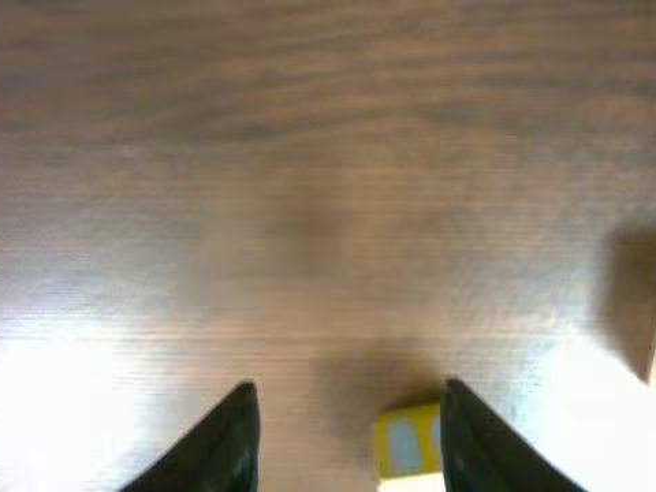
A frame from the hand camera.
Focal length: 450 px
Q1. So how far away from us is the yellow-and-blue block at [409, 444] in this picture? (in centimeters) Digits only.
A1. 12.4

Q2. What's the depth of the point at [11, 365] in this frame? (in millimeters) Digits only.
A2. 145

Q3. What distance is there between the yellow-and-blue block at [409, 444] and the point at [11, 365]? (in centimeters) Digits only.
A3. 12.6

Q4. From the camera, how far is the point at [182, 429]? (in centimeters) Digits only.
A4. 14.5

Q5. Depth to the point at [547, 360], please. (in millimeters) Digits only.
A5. 129

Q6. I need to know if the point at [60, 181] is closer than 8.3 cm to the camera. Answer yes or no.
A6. no

